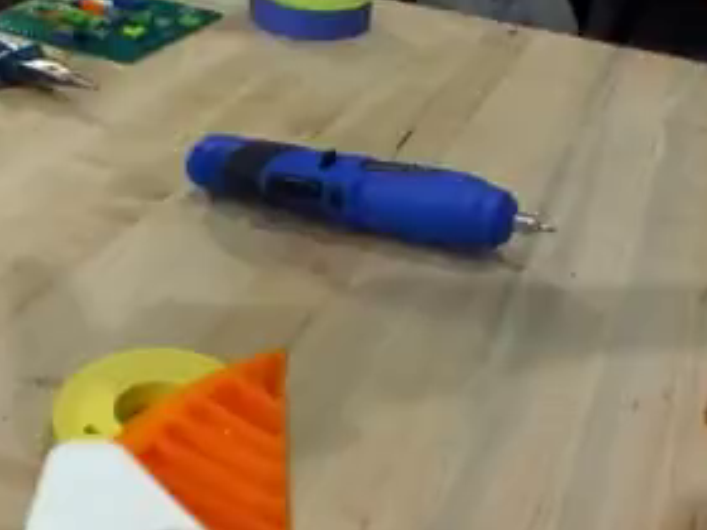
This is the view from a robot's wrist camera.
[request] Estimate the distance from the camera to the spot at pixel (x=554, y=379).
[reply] Approx. 473 millimetres.
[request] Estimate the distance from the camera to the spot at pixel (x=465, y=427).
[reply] Approx. 434 millimetres.
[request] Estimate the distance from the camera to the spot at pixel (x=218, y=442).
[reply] Approx. 163 millimetres.
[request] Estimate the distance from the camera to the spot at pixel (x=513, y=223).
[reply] Approx. 563 millimetres.
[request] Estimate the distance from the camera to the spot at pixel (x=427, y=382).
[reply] Approx. 459 millimetres.
